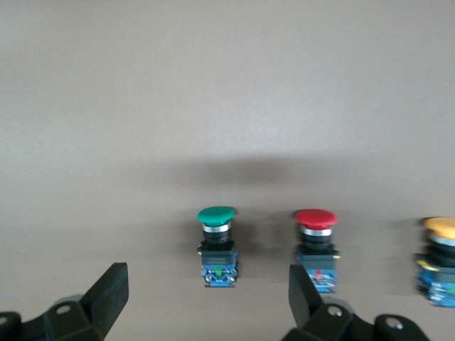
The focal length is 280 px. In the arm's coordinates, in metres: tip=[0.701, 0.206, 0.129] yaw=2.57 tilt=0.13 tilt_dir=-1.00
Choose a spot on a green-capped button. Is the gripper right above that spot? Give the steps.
Green-capped button: at (217, 246)
Where the gripper would land: (232, 222)
Gap right in the picture ≈ -0.015 m
Gap up in the picture ≈ -0.023 m
Picture right, in the arm's axes = (cos(yaw), sin(yaw)) = (cos(2.57), sin(2.57)) = (-0.841, 0.541)
Picture up, in the arm's axes = (-sin(yaw), cos(yaw)) = (-0.541, -0.841)
Move = gap right · picture right + gap up · picture up = -0.015 · (-0.841, 0.541) + (-0.023) · (-0.541, -0.841) = (0.025, 0.011) m
Target = tip + move = (0.701, 0.206) + (0.025, 0.011) = (0.726, 0.217) m
Length of the move = √(0.025² + 0.011²) = 0.027 m
Lined up (within 0.02 m)? 0.027 ≥ 0.02, so no
